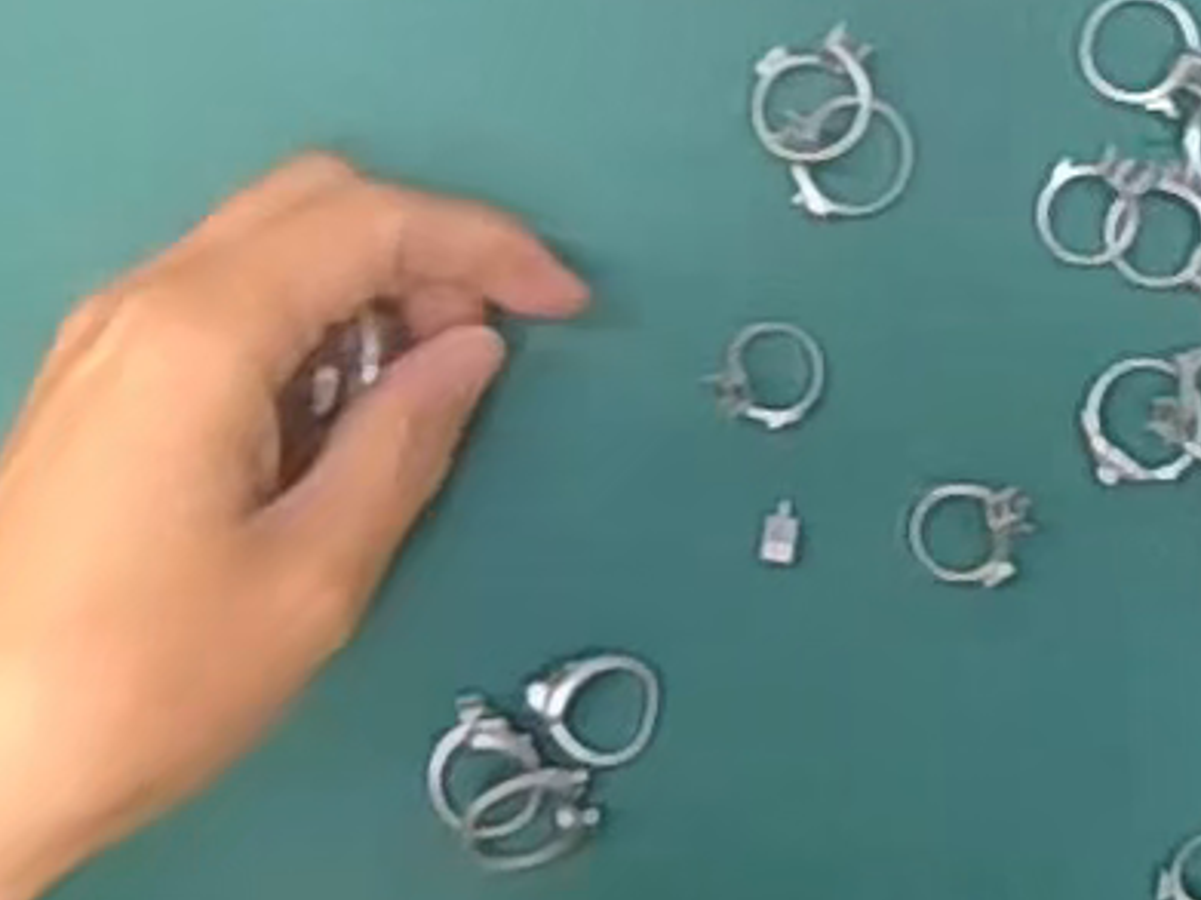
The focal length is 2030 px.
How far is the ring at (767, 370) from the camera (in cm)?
35.1
